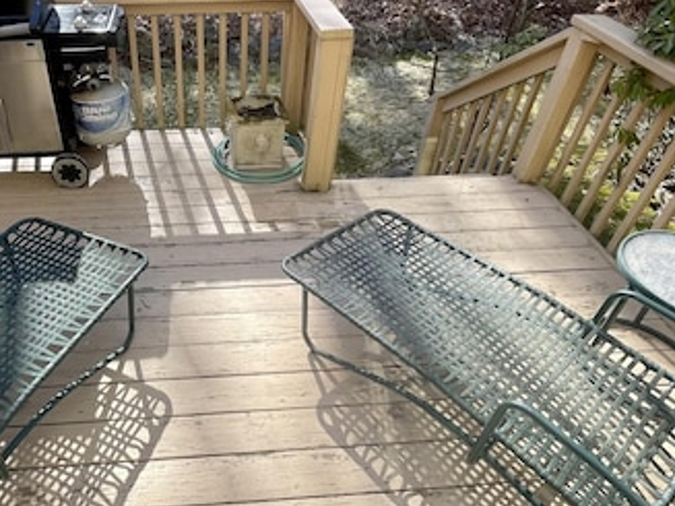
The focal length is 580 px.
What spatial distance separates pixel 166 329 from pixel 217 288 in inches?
11.2

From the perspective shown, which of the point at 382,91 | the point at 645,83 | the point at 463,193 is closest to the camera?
the point at 645,83

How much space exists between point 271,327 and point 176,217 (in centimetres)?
76

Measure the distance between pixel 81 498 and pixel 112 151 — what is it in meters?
1.87

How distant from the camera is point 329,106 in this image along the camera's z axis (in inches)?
97.8

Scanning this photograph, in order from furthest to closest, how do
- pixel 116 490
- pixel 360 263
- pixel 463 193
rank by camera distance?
pixel 463 193
pixel 360 263
pixel 116 490

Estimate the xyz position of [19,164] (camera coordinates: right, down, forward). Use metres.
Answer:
(-1.62, -0.45, 2.65)

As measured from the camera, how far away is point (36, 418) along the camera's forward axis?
63.8 inches

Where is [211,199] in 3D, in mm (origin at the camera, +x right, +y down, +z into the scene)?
(-607, -257, 2663)

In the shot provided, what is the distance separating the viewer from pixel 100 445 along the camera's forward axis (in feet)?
5.50

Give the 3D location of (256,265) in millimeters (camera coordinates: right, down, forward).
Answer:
(-345, 48, 2367)

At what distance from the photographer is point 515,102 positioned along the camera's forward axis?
10.4 feet

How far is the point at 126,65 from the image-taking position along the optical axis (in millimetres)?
5189

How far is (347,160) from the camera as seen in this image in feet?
14.7

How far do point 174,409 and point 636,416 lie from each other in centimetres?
128

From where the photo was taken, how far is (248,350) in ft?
6.70

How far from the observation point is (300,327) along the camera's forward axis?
2.16 metres

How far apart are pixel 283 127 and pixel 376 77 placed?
3.13m

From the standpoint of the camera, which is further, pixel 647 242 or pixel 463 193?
pixel 463 193

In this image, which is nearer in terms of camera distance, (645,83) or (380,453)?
(380,453)

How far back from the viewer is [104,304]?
1716 mm

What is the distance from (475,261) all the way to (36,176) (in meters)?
2.02

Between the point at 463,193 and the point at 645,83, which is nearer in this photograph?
the point at 645,83
